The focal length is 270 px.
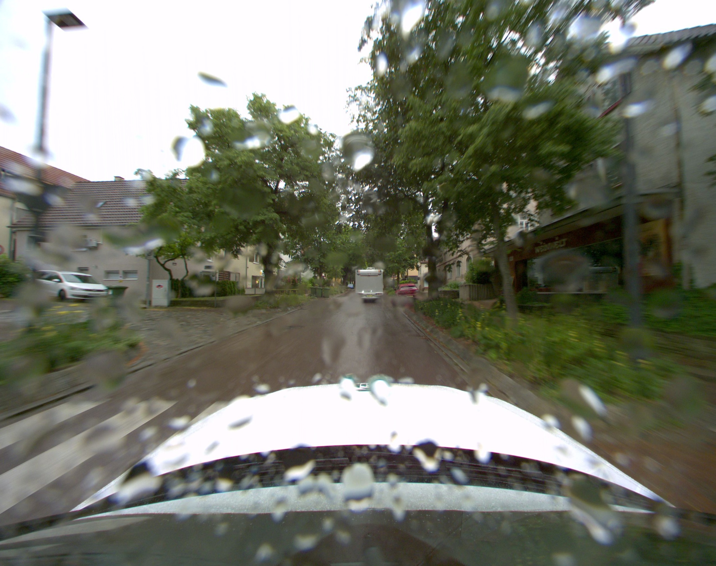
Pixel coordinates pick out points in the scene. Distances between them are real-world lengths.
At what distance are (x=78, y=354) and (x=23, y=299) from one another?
16.3 meters

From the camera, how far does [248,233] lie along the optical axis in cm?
1570

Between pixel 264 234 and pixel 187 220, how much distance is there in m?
3.68

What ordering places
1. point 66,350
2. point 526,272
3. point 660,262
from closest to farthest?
point 66,350, point 660,262, point 526,272

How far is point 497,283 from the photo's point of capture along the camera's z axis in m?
18.7

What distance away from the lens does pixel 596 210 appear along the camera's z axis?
8681mm

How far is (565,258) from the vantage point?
624 inches

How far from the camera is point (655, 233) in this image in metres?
7.82

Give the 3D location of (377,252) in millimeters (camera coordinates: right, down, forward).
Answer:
(1715, -3347, 31253)

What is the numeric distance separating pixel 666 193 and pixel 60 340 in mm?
13995

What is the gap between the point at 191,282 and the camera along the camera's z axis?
1978 centimetres

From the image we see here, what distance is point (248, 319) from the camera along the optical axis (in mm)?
11709

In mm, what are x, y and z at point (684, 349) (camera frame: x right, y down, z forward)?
(6311, 1309, 5255)

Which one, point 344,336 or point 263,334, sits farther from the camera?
point 263,334

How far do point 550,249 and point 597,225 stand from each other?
2.84 m

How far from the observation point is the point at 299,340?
24.1 ft

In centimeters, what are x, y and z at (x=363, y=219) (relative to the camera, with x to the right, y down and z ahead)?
(3, -235, 1035)

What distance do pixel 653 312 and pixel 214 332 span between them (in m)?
11.9

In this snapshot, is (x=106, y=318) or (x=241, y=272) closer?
(x=106, y=318)

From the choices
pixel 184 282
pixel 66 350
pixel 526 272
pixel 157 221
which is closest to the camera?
pixel 66 350

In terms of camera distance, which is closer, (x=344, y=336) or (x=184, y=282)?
(x=344, y=336)

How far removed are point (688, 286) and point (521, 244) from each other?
7.39 metres

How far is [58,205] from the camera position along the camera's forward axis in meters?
5.21
